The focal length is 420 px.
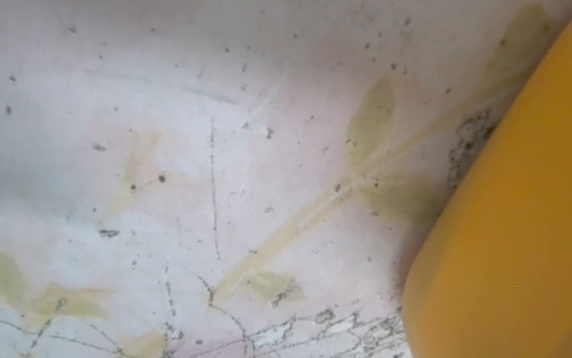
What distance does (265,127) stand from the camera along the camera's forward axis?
114 mm

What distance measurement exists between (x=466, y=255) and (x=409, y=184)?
0.097 ft

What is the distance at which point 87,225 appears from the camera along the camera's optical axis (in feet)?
0.396

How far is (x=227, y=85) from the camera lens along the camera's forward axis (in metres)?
0.107

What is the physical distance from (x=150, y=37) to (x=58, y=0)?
0.020m

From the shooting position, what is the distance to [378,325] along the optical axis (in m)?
0.154

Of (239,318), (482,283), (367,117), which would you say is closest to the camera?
(482,283)

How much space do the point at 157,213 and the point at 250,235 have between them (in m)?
0.028

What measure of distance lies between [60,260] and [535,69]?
0.145m

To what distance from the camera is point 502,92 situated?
0.117 meters

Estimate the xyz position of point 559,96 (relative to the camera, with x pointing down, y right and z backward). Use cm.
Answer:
(-1.8, 6.4, -9.6)

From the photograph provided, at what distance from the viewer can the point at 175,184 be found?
118 mm

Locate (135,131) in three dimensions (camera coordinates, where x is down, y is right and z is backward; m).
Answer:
(-0.012, -0.039, -0.110)

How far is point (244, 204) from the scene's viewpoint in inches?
4.88

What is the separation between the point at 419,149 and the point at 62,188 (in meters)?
0.100

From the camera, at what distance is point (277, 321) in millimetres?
147

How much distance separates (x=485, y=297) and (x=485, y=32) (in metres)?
0.064

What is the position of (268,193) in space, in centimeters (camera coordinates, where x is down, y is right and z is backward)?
(0.4, -0.5, -12.3)

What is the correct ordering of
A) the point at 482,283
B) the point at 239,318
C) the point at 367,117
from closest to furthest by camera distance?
the point at 482,283 < the point at 367,117 < the point at 239,318

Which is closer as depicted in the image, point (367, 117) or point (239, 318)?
point (367, 117)

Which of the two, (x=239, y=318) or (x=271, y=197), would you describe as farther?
(x=239, y=318)

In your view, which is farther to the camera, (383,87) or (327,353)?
(327,353)

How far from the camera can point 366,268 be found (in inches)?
5.57
